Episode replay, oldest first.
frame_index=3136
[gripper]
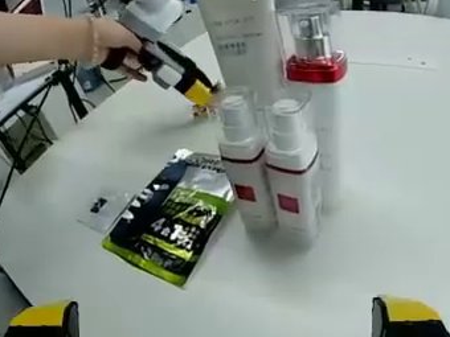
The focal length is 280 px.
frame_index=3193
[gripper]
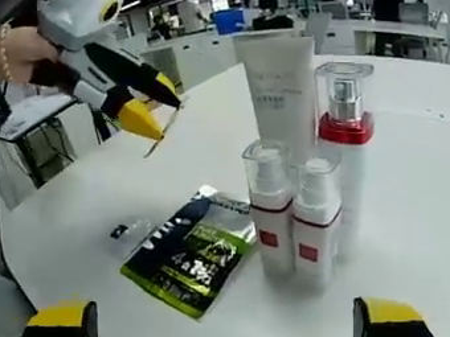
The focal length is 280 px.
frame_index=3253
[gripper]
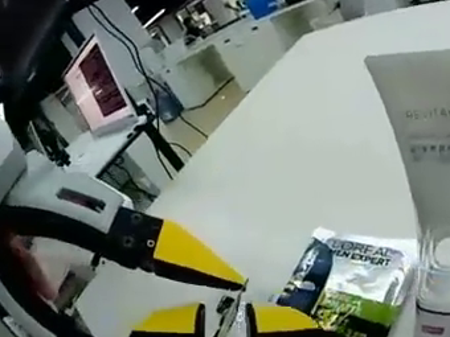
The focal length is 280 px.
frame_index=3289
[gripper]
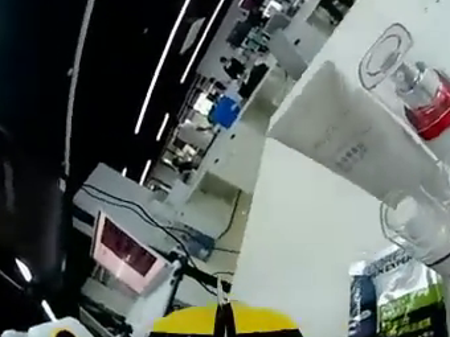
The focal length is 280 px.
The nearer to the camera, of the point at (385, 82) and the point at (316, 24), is the point at (385, 82).
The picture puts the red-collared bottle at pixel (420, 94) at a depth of 113 mm.
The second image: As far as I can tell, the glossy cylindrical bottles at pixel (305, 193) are 169 mm from the camera.
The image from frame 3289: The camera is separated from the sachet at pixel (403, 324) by 176 mm.
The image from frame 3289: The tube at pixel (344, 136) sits 144 mm from the camera.
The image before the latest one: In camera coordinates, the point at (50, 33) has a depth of 482 mm.
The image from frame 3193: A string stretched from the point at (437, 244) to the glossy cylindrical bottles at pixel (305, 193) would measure 177 mm.
